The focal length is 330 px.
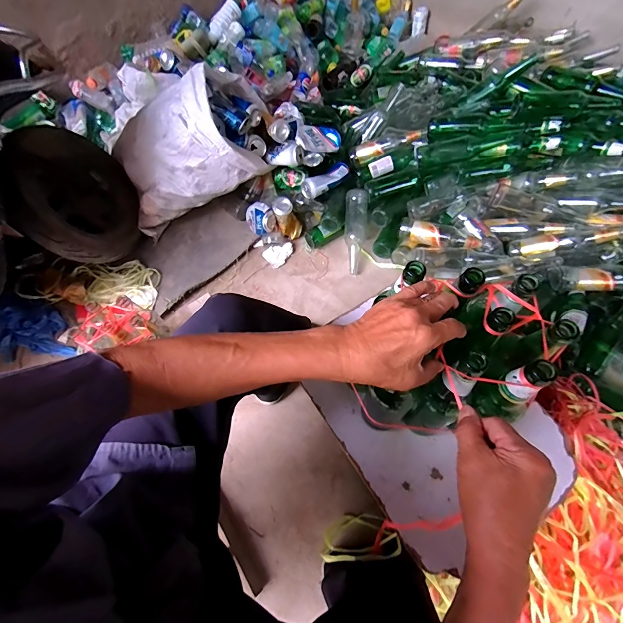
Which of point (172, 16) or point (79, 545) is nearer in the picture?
point (79, 545)

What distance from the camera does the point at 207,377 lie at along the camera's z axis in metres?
0.32

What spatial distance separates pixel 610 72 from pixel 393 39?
87.5cm

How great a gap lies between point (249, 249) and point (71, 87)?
885 mm

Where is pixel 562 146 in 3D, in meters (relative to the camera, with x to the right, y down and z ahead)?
(0.718, -0.472, 0.941)

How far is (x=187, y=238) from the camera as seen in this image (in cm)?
108.7

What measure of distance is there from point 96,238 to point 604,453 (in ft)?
4.49

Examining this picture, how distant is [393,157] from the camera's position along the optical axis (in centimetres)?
103.4

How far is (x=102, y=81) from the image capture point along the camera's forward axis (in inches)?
49.79

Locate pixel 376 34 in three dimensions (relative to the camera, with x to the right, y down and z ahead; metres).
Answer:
(0.300, -1.280, 1.519)

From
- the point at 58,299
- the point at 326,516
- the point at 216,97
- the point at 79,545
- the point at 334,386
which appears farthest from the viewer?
the point at 58,299

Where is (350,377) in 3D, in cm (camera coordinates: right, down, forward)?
(3.9, 6.6, 32.8)

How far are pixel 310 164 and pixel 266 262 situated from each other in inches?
13.18

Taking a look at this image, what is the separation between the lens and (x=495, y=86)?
0.98 meters

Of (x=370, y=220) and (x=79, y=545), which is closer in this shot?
(x=79, y=545)

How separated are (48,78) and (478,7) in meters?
1.75

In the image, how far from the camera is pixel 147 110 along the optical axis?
866mm

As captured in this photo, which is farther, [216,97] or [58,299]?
[58,299]

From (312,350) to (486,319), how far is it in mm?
219

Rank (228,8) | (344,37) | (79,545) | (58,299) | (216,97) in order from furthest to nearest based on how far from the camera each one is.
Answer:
(344,37) > (228,8) > (58,299) > (216,97) > (79,545)

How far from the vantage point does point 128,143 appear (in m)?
0.93

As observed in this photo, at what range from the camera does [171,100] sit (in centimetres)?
82.6

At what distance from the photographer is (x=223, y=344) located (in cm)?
33.1
